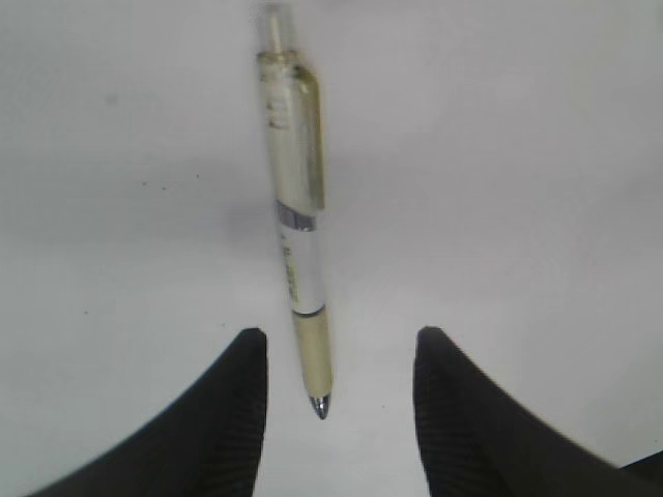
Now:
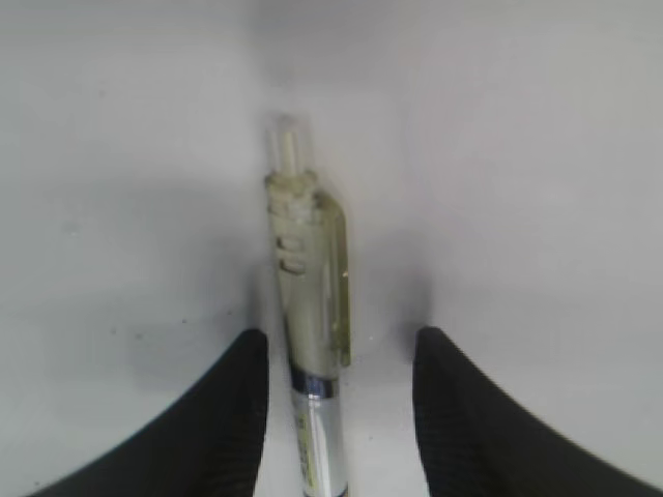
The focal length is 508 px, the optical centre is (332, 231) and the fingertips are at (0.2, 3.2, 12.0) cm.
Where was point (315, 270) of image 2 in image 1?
[296, 128]
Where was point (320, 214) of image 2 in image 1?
[299, 83]
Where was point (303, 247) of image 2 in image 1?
[286, 109]
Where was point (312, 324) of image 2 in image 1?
[294, 171]
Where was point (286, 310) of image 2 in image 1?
[274, 157]
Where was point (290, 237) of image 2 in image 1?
[277, 100]
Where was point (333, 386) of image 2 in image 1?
[312, 222]
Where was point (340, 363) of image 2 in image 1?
[317, 208]
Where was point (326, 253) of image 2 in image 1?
[304, 115]
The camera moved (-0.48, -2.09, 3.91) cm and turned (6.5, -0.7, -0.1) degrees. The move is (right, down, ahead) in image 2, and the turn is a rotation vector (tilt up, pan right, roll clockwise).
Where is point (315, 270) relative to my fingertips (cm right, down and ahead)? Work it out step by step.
In image 1: (296, 128)
Lens distortion: small
With the camera's turn undone = (296, 128) rotated by (-6.5, 0.7, 0.1) degrees = (303, 187)
Disparity in y = 187 - 270 = -83 px
Pixels from centre = 187 - 231 = -44 px
Depth = (focal length × move down - pixels from centre × move ahead) / disparity = (508 × (-2.09) - (-44) × 3.91) / (-83) = (-1061.72 - (-172.04)) / (-83) = -889.68 / (-83) = 10.7 cm
Right of the camera = (x - centre x) × depth / focal length = (315 - 332) × 10.7 / 508 = -0.4 cm
Down from the camera = (y - centre y) × depth / focal length = (270 - 231) × 10.7 / 508 = 0.8 cm
Offset = (right, down, depth) - fingertips = (-0.4, 0.8, 10.7) - (0.2, 3.2, 12.0) = (-0.6, -2.4, -1.3) cm
Would the fingertips close on that exact spot? no
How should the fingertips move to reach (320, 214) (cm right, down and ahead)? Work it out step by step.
In image 1: (299, 83)
Lens distortion: small
With the camera's turn undone = (299, 83) rotated by (-6.5, 0.7, 0.1) degrees = (306, 144)
Disparity in y = 144 - 214 = -70 px
Pixels from centre = 144 - 231 = -87 px
Depth = (focal length × move down - pixels from centre × move ahead) / disparity = (508 × (-2.09) - (-87) × 3.91) / (-70) = (-1061.72 - (-340.17)) / (-70) = -721.55 / (-70) = 10.3 cm
Right of the camera = (x - centre x) × depth / focal length = (320 - 332) × 10.3 / 508 = -0.2 cm
Down from the camera = (y - centre y) × depth / focal length = (214 - 231) × 10.3 / 508 = -0.3 cm
Offset = (right, down, depth) - fingertips = (-0.2, -0.3, 10.3) - (0.2, 3.2, 12.0) = (-0.4, -3.5, -1.7) cm
Would the fingertips close on that exact spot? no
